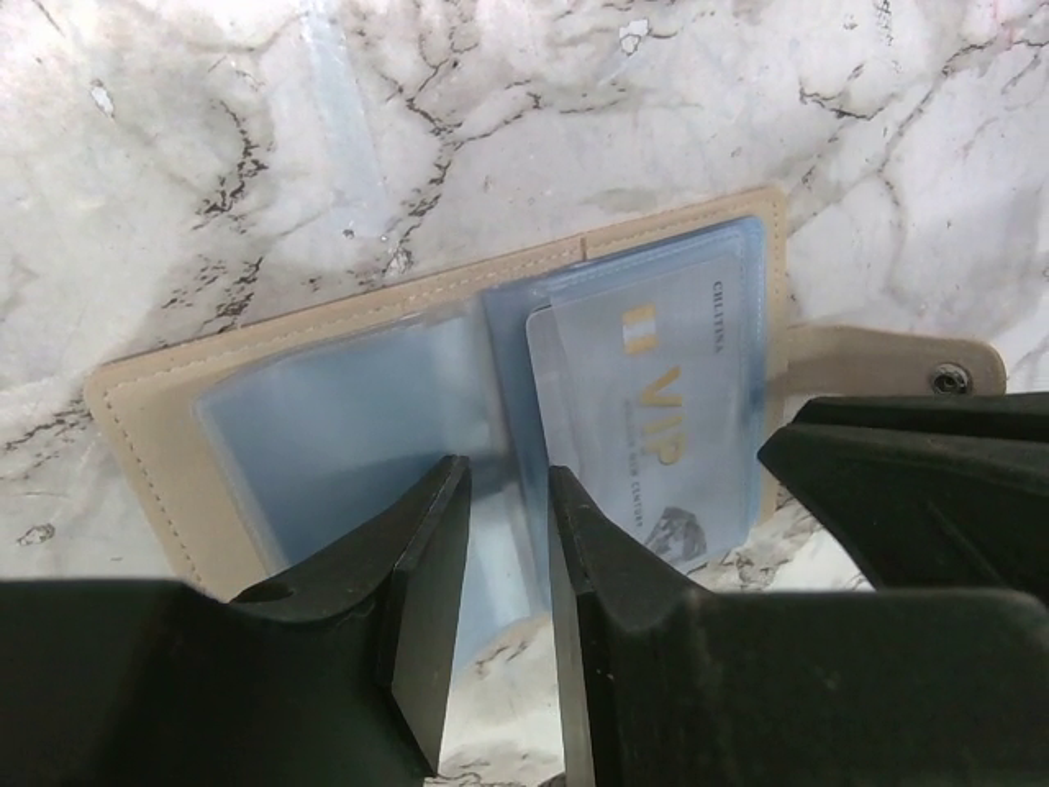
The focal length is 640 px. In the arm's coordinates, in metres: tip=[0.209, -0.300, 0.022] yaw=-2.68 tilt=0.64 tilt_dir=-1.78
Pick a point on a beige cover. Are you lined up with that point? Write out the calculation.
Beige cover: pixel (140, 397)
Where the gripper would land, going straight down: (491, 470)
Error right in the picture ≈ -0.069 m
Error up in the picture ≈ 0.030 m
Picture right, in the arm's axes = (cos(yaw), sin(yaw)) = (cos(-2.68), sin(-2.68)) = (-0.895, -0.445)
Picture up, in the arm's axes = (-sin(yaw), cos(yaw)) = (0.445, -0.895)
Move = error right × picture right + error up × picture up = -0.069 × (-0.895, -0.445) + 0.030 × (0.445, -0.895) = (0.075, 0.004) m
Goal = tip + move = (0.209, -0.300) + (0.075, 0.004) = (0.284, -0.296) m
Length of the move = √(0.075² + 0.004²) = 0.075 m
Lined up (within 0.02 m)? 0.075 ≥ 0.02, so no
